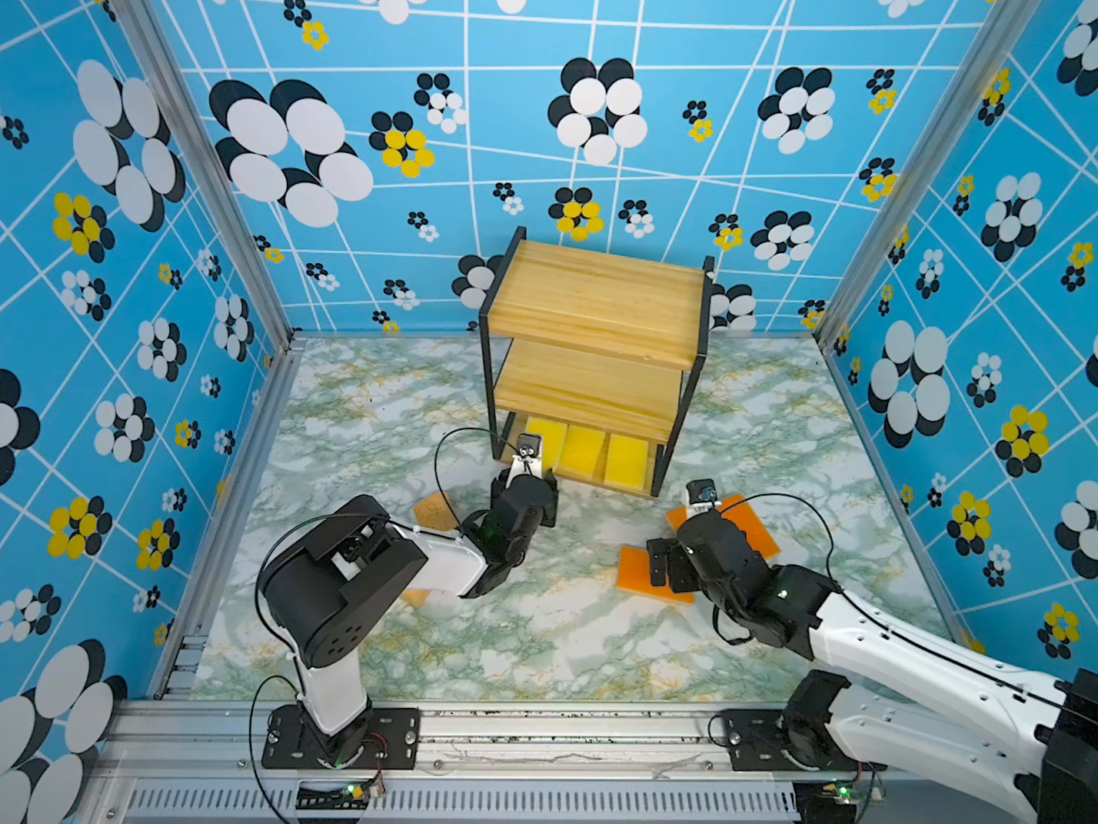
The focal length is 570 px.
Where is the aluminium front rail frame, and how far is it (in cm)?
(475, 766), 73.8 cm
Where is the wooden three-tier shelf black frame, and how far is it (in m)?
(573, 338), 0.752 m
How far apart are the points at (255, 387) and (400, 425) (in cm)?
33.9
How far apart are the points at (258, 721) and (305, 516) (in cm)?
31.5
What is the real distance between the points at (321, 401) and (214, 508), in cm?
26.8
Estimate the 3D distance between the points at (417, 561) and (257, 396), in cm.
82.5
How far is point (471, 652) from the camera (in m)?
0.829
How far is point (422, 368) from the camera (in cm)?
117.7
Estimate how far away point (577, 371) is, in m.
0.939
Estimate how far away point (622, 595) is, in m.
0.879
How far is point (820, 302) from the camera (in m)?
1.198
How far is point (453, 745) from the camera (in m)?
0.757
